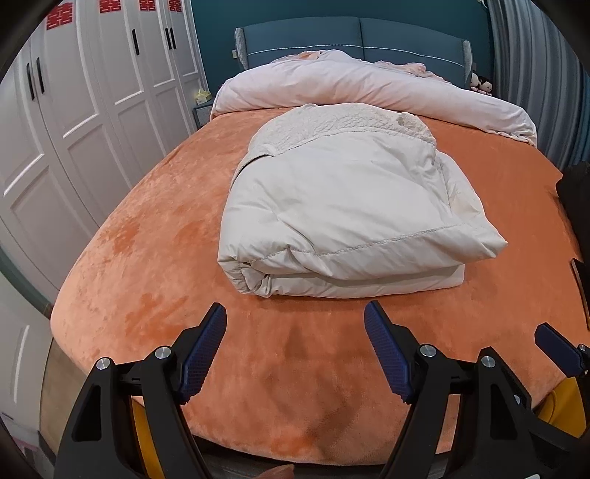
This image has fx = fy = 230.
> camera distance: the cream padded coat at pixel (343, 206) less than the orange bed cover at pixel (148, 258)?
yes
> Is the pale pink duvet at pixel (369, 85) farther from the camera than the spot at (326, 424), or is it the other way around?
the pale pink duvet at pixel (369, 85)
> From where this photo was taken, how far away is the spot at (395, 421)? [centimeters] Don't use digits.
fourteen centimetres
